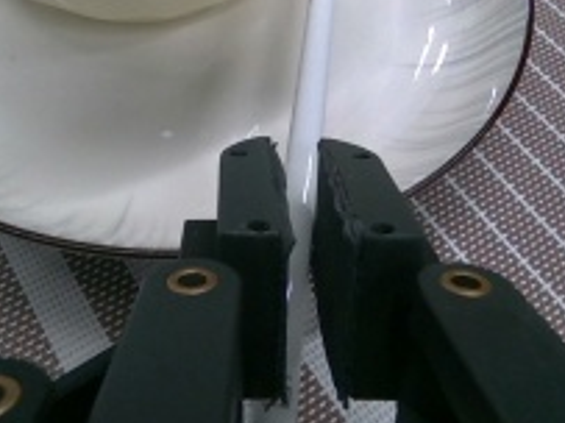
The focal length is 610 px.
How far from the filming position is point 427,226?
0.155 m

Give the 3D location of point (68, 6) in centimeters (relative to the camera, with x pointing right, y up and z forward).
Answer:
(-5.2, 5.0, 14.3)

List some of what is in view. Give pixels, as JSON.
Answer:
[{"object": "white chopstick", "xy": [313, 76]}]

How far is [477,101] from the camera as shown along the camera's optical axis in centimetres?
14.2

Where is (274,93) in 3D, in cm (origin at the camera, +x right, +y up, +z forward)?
(-0.2, 3.2, 16.2)

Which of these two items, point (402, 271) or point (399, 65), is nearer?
point (402, 271)

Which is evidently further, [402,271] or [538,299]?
[538,299]

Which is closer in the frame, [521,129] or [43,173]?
[43,173]

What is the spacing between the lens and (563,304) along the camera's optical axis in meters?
0.149

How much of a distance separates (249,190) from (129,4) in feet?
0.238

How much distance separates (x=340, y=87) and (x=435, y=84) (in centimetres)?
2.5

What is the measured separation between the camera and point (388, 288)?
0.268 feet

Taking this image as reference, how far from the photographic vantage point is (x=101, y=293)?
0.450 ft

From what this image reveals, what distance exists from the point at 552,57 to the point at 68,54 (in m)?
0.144

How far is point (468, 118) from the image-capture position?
0.455 feet

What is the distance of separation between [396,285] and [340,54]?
10.5cm

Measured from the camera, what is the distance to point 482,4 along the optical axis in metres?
0.165

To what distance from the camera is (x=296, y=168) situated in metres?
0.111
